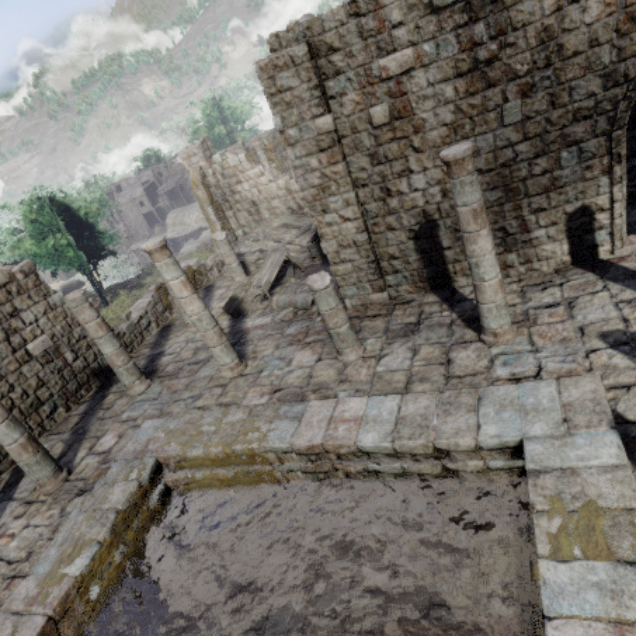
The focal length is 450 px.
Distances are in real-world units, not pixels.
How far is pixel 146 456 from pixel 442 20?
11033mm

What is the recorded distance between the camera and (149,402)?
1286cm

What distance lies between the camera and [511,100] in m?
9.56

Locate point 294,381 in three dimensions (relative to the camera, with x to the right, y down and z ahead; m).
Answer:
(-0.55, 1.55, 10.85)

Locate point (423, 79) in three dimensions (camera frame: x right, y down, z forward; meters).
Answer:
(2.30, -5.11, 9.85)

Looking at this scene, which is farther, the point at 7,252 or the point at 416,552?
the point at 7,252

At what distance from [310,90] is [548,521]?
950 centimetres

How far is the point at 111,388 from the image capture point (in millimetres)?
14813

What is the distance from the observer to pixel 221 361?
39.3 ft

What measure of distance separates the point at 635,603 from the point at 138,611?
710 cm

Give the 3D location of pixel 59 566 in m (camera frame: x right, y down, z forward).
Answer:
(-4.60, 4.46, 8.09)

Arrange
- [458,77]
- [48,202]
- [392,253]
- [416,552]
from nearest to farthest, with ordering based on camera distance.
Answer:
[416,552]
[458,77]
[392,253]
[48,202]

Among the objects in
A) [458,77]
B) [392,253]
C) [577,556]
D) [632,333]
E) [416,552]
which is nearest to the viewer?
[577,556]

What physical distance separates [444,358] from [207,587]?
6.11 meters

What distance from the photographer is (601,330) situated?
8.26m

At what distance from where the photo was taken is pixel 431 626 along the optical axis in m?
5.23

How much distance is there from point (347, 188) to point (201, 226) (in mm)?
61115

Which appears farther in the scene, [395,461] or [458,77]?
[458,77]

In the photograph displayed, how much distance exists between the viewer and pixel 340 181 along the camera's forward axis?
36.7ft

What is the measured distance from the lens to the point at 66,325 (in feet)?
49.1

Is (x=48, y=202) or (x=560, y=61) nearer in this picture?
(x=560, y=61)

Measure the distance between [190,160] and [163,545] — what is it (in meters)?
19.2

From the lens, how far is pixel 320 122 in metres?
10.5
